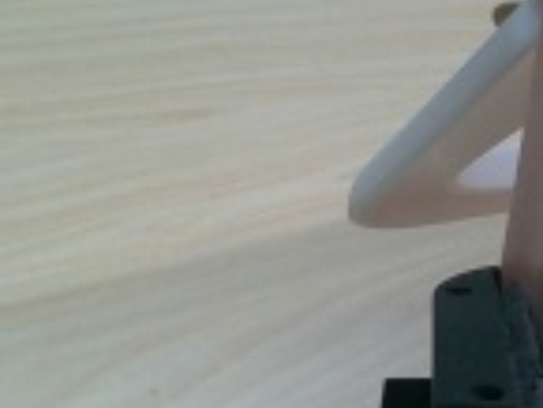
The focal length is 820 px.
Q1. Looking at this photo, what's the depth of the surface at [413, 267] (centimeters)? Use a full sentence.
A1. In this image, the depth of the surface at [413, 267] is roughly 33.4 cm.

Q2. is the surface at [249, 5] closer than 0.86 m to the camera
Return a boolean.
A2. True

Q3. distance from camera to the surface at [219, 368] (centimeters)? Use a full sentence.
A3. The surface at [219, 368] lies at roughly 29.2 cm from the camera.

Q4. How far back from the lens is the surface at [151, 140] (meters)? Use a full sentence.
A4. The distance between the lens and the surface at [151, 140] is 0.375 m.

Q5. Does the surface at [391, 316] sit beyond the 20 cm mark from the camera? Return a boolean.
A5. True

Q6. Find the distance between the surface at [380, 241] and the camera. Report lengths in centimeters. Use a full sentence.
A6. In camera coordinates, the surface at [380, 241] has a depth of 34.3 cm.

